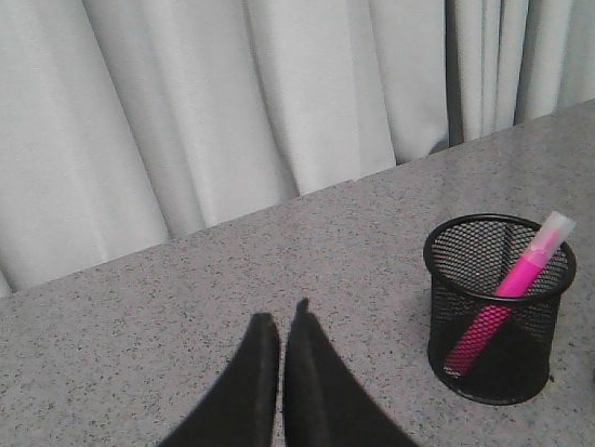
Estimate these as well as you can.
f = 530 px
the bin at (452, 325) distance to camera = 34.7 centimeters
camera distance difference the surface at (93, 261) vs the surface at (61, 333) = 8.1 centimeters
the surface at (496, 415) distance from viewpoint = 35.9 centimeters
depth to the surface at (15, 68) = 43.1 centimeters
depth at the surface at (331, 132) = 58.6 centimeters
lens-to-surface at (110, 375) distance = 41.9 centimeters
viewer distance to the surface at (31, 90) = 43.4 centimeters
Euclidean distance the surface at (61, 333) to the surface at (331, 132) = 33.4 centimeters
